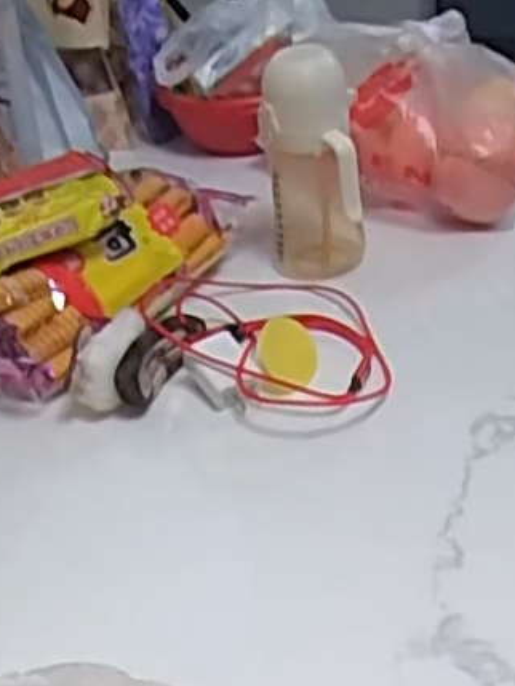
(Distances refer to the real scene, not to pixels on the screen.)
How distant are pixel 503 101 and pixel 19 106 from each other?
460mm

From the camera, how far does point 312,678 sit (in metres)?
0.593

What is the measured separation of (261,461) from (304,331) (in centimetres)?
12.5

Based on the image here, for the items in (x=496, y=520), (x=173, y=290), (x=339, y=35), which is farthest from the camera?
(x=339, y=35)

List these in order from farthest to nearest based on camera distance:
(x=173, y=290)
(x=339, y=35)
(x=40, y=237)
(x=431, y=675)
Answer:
(x=339, y=35)
(x=173, y=290)
(x=40, y=237)
(x=431, y=675)

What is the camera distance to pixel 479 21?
9.020ft

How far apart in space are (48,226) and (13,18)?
1.057 feet

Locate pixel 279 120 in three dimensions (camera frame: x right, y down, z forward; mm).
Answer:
(17, -164, 753)

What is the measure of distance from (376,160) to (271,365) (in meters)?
0.243

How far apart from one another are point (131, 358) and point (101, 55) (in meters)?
0.512

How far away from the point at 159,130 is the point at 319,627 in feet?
2.087

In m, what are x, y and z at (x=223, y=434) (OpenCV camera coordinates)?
(-0.023, 0.062, 0.665)

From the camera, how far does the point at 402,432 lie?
2.068 ft

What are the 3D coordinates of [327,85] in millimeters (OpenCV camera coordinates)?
(53, -191, 761)

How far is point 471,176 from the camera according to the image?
813mm

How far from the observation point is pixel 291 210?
833 mm

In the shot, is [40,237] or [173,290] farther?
[173,290]

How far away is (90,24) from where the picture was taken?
1.051m

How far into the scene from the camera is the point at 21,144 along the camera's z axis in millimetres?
1001

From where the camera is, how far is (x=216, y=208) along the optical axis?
85.1 centimetres

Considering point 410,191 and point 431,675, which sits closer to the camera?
point 431,675

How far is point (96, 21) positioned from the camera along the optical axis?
3.451 ft
